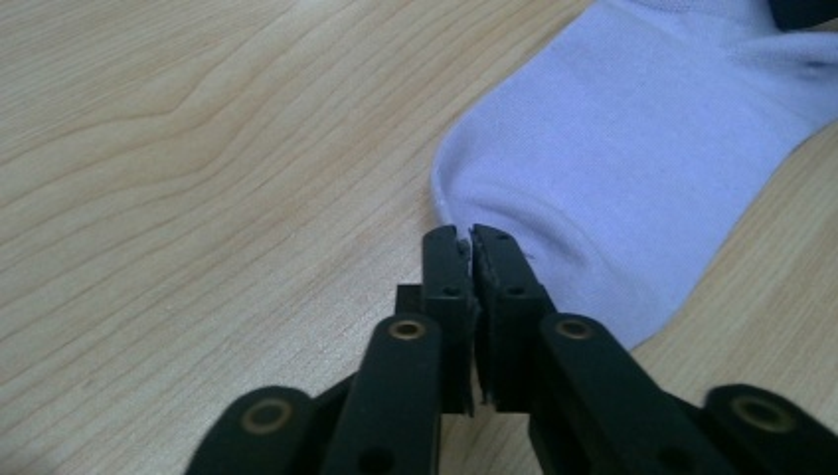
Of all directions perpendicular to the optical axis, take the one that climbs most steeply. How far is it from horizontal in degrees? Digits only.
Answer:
23
